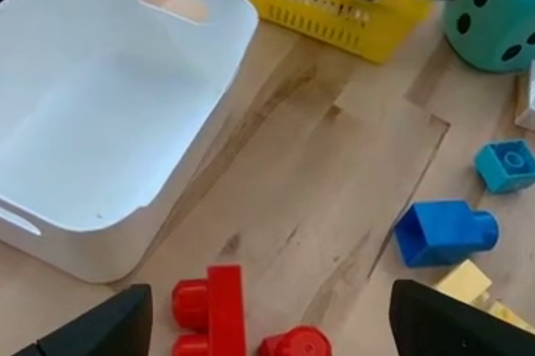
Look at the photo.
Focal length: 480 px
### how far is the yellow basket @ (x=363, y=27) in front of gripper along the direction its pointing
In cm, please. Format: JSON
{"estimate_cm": 31.2}

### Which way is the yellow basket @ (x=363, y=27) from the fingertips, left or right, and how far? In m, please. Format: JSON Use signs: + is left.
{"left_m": -0.096}

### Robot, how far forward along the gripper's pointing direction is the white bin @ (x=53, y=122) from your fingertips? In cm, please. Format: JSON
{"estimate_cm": 24.1}

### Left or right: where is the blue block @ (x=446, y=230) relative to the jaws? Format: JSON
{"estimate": "right"}

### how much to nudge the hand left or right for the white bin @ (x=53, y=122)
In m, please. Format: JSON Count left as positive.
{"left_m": 0.135}

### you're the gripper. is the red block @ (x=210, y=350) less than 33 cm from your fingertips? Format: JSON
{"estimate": true}

